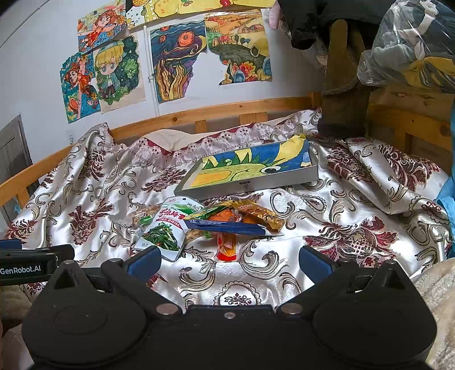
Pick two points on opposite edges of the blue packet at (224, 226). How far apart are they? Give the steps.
True size ≈ 14.1 cm
Edge pixels: (184, 223), (269, 230)
Size in the image = √((269 − 184)² + (230 − 223)²) = 85 px
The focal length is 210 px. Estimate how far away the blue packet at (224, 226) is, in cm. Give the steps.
Distance = focal length × true size ÷ size in the image = 210 × 14.1 ÷ 85 = 34.8 cm
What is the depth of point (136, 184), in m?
0.66
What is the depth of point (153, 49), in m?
0.76
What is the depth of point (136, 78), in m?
0.82
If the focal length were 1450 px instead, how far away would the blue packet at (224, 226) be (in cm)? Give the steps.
Distance = focal length × true size ÷ size in the image = 1450 × 14.1 ÷ 85 = 240.5 cm
